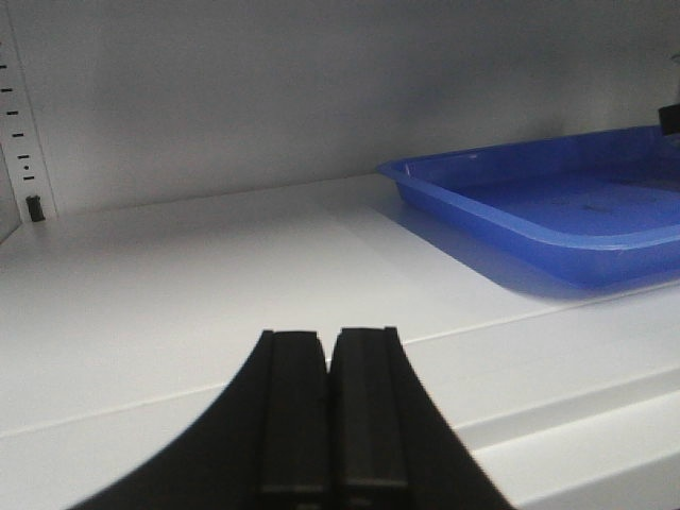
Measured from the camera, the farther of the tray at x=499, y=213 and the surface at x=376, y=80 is the surface at x=376, y=80.
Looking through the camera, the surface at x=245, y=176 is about 553 mm away.
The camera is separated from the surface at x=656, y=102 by 678 mm.
